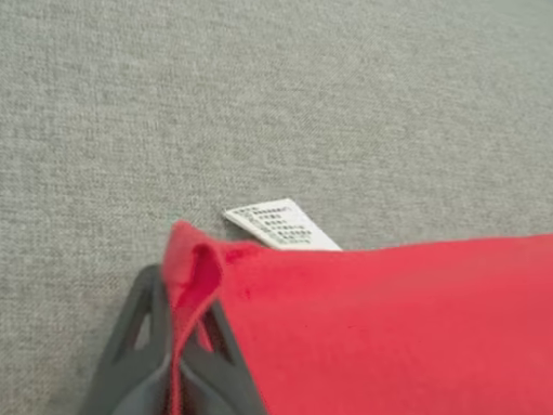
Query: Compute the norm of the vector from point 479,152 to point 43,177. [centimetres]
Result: 17 centimetres
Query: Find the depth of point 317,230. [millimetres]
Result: 164 millimetres
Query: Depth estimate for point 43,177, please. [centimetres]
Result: 13 centimetres
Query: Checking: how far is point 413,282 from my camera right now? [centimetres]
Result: 17 centimetres
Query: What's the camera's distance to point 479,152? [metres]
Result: 0.23 metres
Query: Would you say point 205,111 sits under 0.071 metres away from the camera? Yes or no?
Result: no
